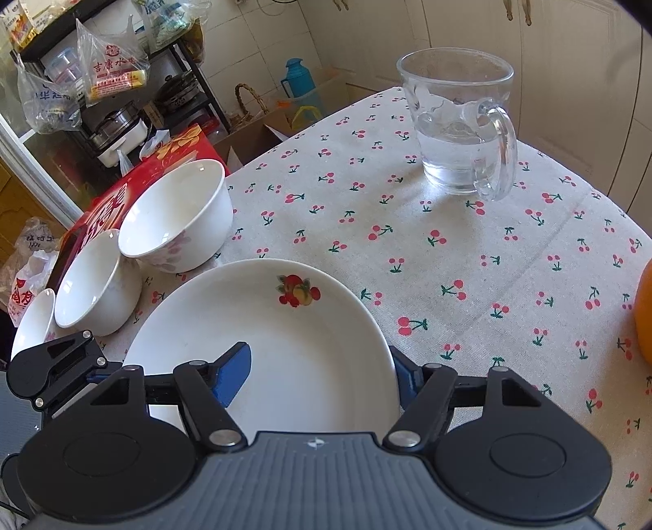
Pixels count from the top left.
which farther the spot at pixel x=320, y=347 vs the red box at x=122, y=195: The red box at x=122, y=195
direct distance the red box at x=122, y=195–the spot at pixel x=305, y=140: 400 mm
farther item, the spot at pixel x=535, y=291 vs the spot at pixel x=221, y=246: The spot at pixel x=221, y=246
the spot at pixel x=281, y=356 distance from lens: 158 mm
the spot at pixel x=90, y=335 camera range: 184 mm
range to the spot at pixel x=365, y=411: 117 mm
the spot at pixel x=305, y=140 depth (from camera): 307 mm
